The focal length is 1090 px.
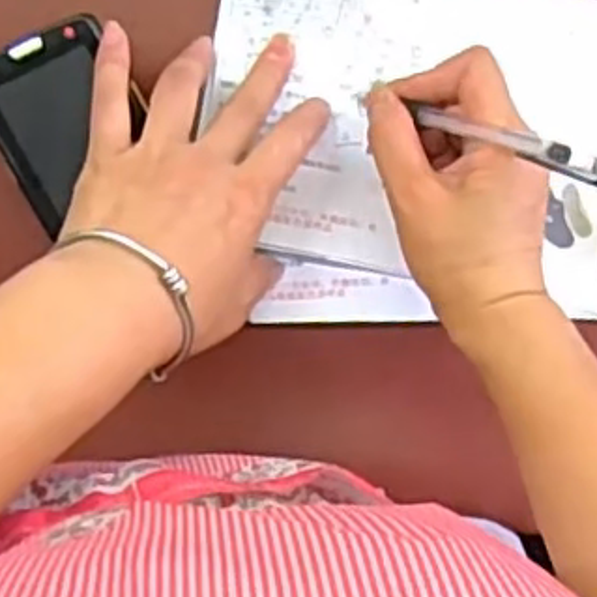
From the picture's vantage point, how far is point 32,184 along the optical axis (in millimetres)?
510

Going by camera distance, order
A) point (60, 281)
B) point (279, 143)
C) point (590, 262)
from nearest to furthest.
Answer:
1. point (60, 281)
2. point (279, 143)
3. point (590, 262)

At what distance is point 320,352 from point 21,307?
0.23 m

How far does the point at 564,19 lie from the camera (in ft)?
1.75

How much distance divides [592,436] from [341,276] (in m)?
0.16

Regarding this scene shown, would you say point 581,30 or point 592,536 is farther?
point 581,30

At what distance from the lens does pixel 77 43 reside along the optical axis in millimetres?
503

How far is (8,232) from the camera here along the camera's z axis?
554 mm

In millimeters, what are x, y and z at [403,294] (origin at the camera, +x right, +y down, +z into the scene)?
(53, -2, 552)

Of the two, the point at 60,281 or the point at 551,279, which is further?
the point at 551,279

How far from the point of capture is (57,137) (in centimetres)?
50.7

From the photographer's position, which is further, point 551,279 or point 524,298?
point 551,279

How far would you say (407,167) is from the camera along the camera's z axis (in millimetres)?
479

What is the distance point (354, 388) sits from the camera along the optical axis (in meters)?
0.59

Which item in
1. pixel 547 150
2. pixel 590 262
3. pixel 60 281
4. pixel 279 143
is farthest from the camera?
pixel 590 262

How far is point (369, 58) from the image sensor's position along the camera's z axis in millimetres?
533

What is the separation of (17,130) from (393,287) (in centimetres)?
19.7

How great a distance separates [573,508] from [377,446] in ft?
0.56

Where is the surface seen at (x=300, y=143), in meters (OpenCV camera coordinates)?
(0.001, -0.071, 0.491)

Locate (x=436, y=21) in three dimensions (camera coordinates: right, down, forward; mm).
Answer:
(68, -137, 527)

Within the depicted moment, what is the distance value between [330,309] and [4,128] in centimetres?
18.0

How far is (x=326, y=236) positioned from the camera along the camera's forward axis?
1.777ft

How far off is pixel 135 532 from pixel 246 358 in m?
0.25
